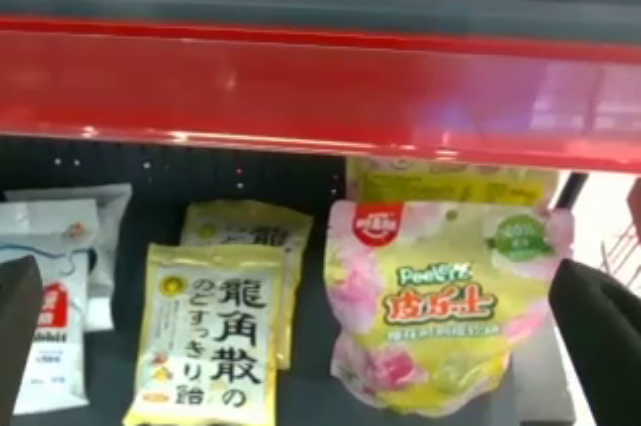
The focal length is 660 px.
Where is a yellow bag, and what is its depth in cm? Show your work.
Position in the image: (207, 360)
Edge pixels: (141, 334), (274, 342)
Apparent size = √((274 - 141)² + (342 - 334)²) = 133 px
Actual size ≈ 12.3 cm
Depth = focal length × actual size / apparent size = 660 × 12.3 / 133 = 61.0 cm
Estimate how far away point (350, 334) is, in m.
0.54
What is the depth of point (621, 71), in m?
0.21
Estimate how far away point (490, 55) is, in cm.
21.1
